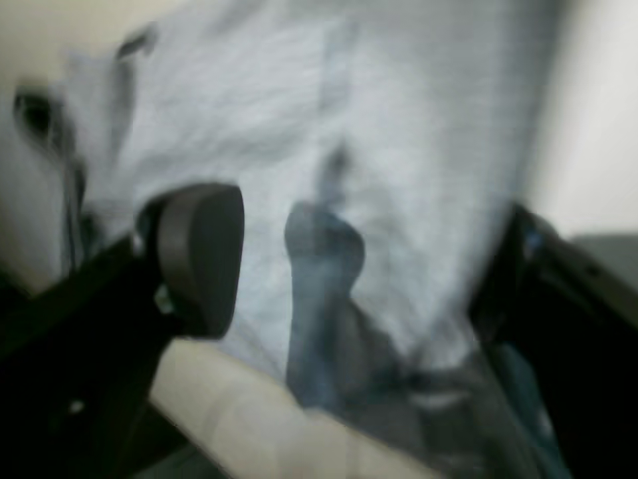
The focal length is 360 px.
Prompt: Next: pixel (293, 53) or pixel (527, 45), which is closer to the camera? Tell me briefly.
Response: Looking at pixel (293, 53) and pixel (527, 45), the camera sits closer to pixel (527, 45).

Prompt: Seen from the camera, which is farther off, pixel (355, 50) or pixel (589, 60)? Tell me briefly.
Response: Of the two, pixel (355, 50) and pixel (589, 60), the farther is pixel (355, 50).

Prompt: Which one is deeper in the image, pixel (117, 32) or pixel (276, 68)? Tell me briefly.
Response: Of pixel (276, 68) and pixel (117, 32), the one farther from the camera is pixel (117, 32).

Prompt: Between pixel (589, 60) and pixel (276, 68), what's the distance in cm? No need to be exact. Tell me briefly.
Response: Pixel (276, 68) lies at a distance from pixel (589, 60) of about 10 centimeters.

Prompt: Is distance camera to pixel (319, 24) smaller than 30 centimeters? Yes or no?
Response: Yes

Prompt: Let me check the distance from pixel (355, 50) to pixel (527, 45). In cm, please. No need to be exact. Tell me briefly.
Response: Pixel (527, 45) lies at a distance from pixel (355, 50) of about 5 centimeters.

